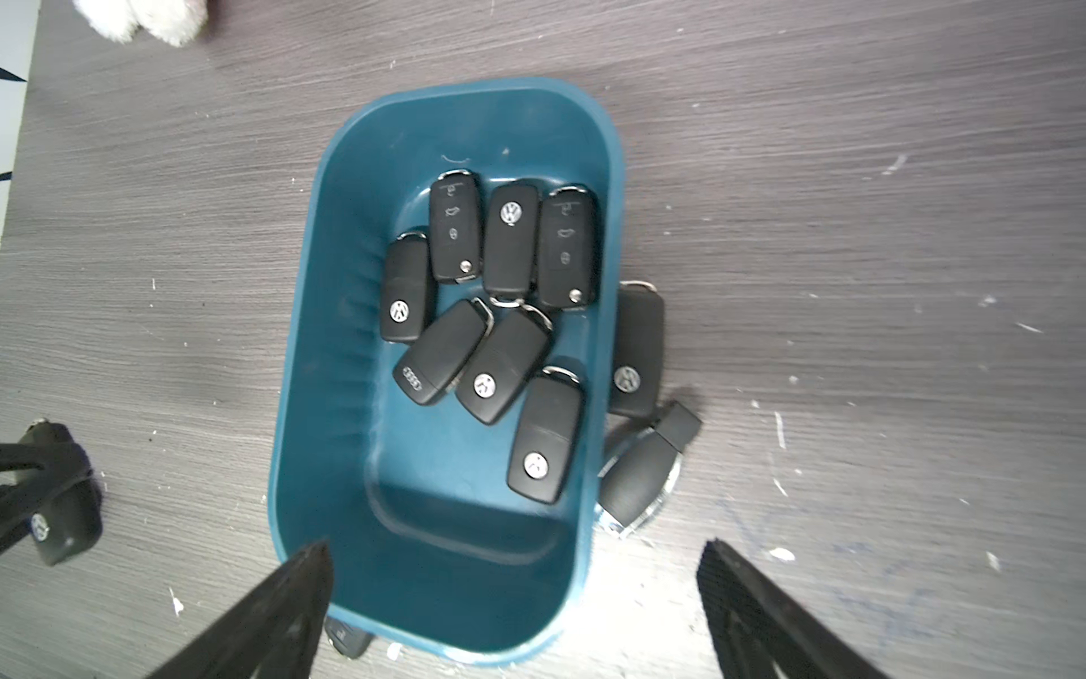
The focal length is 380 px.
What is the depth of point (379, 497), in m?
0.24
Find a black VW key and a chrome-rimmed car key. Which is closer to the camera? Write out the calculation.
Black VW key: pixel (454, 192), depth ≈ 23.4 cm
Chrome-rimmed car key: pixel (563, 265), depth ≈ 21.2 cm
Compare the depths: 21.2 < 23.4
Answer: chrome-rimmed car key
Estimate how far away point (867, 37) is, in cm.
19.8
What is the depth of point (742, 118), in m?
0.21
